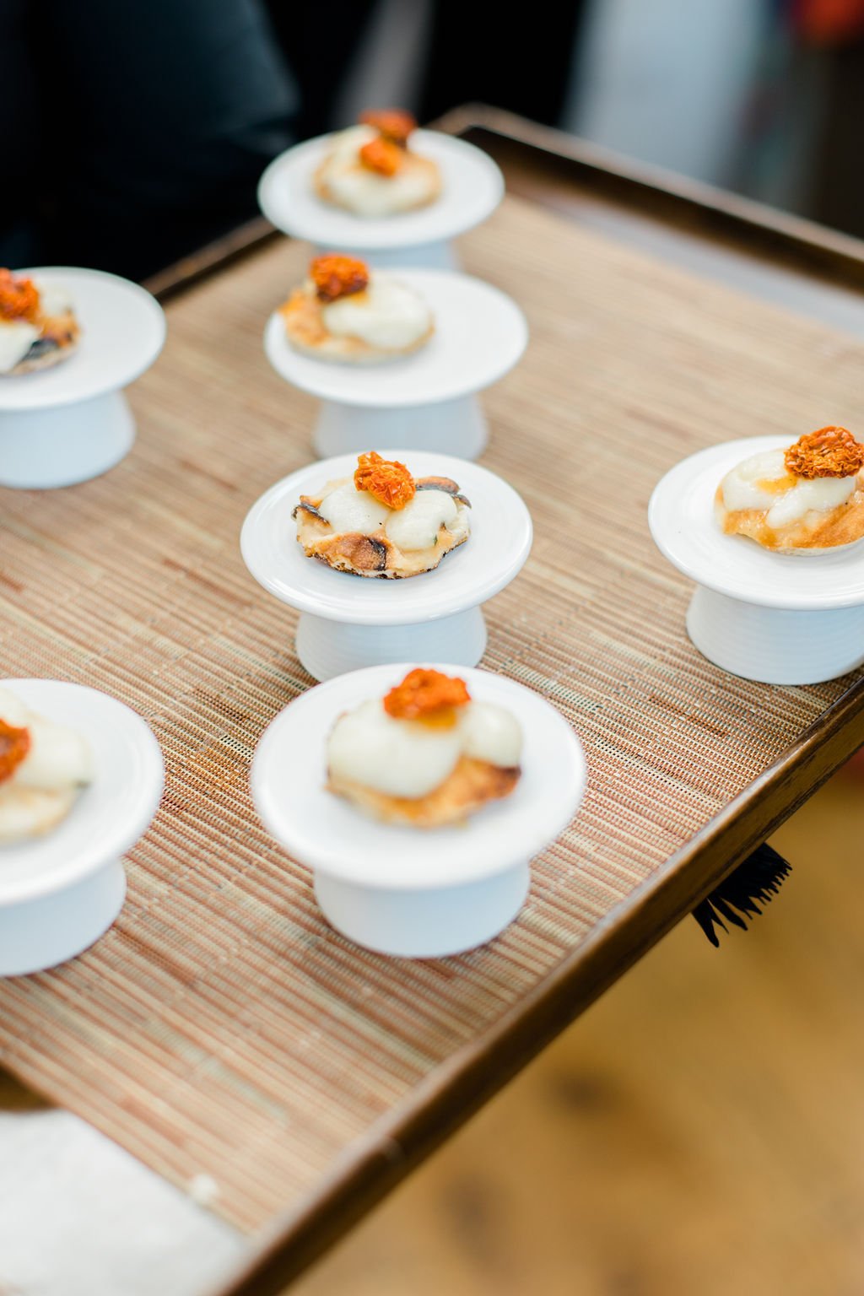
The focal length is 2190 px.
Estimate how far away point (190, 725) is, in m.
0.588
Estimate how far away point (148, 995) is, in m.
0.515
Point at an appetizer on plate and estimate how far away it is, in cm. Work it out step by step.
Location: (425, 753)
Edges: (329, 761), (521, 745)
Apparent span = √((521 − 329)² + (761 − 745)²) = 193 px
True span ≈ 4.4 cm
Distance from the camera = focal length × true span / apparent span = 2190 × 4.4 / 193 = 49.9 cm
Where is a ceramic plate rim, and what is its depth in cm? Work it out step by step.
Location: (471, 836)
Edges: (251, 781), (582, 797)
Apparent span = √((582 − 251)² + (797 − 781)²) = 331 px
True span ≈ 7.5 cm
Distance from the camera = focal length × true span / apparent span = 2190 × 7.5 / 331 = 49.6 cm
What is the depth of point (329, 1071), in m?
0.498
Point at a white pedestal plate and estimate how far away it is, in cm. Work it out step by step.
Location: (409, 861)
Edges: (256, 807), (554, 838)
Apparent span = √((554 − 256)² + (838 − 807)²) = 300 px
True span ≈ 6.9 cm
Distance from the camera = focal length × true span / apparent span = 2190 × 6.9 / 300 = 50.4 cm
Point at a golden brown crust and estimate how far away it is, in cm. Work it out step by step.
Location: (437, 802)
Edges: (331, 790), (517, 781)
Apparent span = √((517 − 331)² + (790 − 781)²) = 186 px
True span ≈ 4.2 cm
Distance from the camera = focal length × true span / apparent span = 2190 × 4.2 / 186 = 49.5 cm
